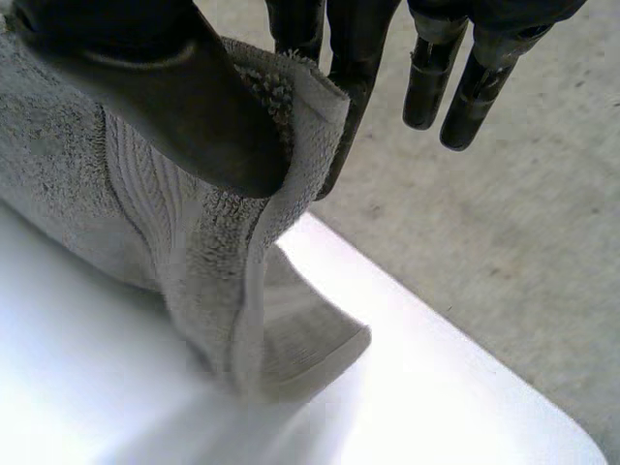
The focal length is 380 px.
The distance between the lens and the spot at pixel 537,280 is 54cm.
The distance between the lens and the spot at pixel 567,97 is 50cm.
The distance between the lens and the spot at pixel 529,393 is 54cm.
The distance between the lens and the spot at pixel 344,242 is 64cm.
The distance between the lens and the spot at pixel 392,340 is 49cm.
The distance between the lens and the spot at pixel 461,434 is 41cm.
